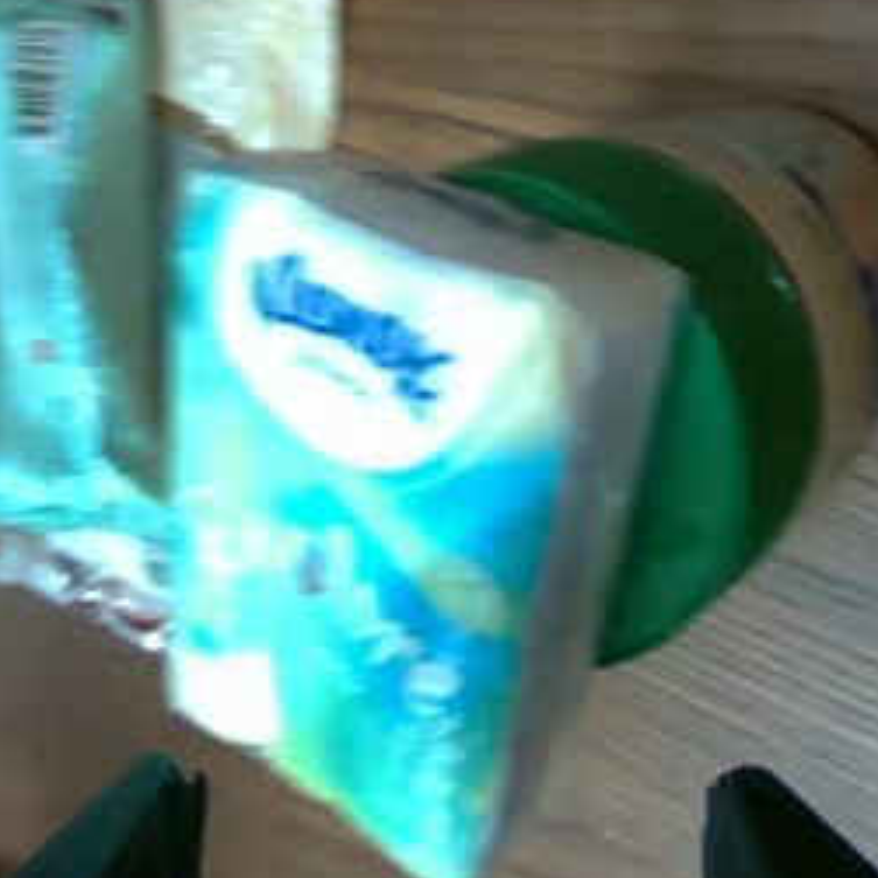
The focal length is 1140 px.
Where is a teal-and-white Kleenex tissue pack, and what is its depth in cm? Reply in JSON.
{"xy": [418, 341], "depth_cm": 10.9}
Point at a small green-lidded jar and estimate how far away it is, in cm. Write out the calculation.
Pixel: (746, 194)
Opposite edges: (664, 123), (789, 520)
Apparent span = sqrt((789 - 664)**2 + (520 - 123)**2) = 416 px
True span ~ 5.5 cm
Depth = focal length * true span / apparent span = 1140 * 5.5 / 416 = 15.1 cm
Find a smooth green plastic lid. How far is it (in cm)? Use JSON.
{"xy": [613, 194], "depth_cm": 12.9}
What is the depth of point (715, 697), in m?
0.24
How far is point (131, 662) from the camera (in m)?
0.37
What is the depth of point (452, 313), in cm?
10.7
